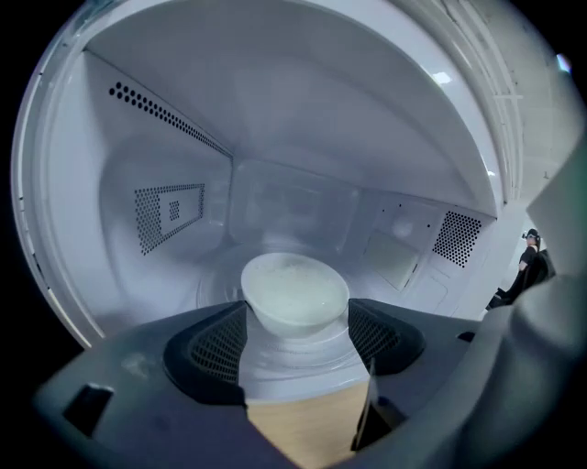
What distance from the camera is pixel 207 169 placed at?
0.16 meters

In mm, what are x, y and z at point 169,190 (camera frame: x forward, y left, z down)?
(102, 120, -40)

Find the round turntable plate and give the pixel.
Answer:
(215, 286)

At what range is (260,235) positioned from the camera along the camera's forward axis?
0.893 feet

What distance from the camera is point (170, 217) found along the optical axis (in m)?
0.11

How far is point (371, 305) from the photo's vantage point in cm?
6.8

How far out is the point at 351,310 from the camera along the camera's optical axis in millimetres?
80

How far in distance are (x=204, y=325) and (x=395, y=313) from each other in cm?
9.3

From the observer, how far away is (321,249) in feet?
1.00

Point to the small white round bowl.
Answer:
[296, 291]

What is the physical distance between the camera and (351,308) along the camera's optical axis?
0.08 meters

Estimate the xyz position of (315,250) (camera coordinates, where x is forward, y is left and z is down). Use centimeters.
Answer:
(29.8, -4.3, 3.8)

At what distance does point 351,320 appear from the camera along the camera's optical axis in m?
0.08
